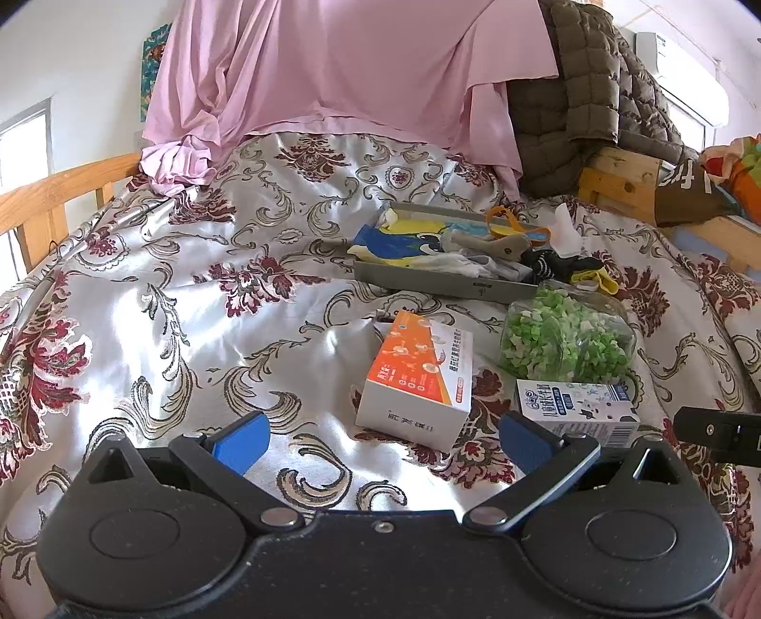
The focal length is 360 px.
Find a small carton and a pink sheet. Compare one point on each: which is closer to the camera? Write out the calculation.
Small carton: pixel (416, 396), depth ~ 24.1 cm
Pink sheet: pixel (400, 69), depth ~ 91.2 cm
Depths: 24.1 < 91.2
Closer: small carton
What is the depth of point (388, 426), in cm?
25.6
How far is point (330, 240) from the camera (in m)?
0.557
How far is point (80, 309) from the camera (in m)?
0.211
